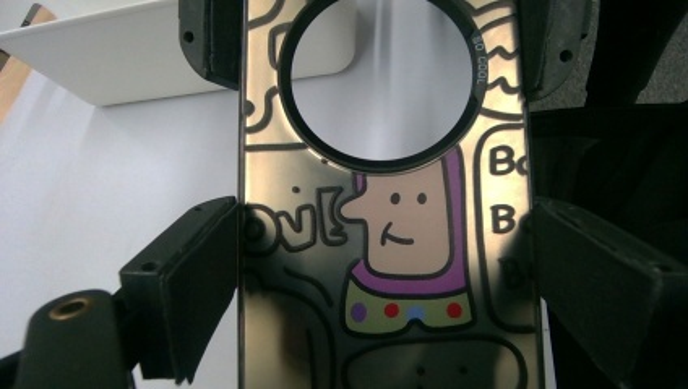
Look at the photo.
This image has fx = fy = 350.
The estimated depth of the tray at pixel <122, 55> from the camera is 265 millimetres.
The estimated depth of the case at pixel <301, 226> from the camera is 87 millimetres.
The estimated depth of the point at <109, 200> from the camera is 290 millimetres.
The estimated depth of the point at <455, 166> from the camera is 86 millimetres.
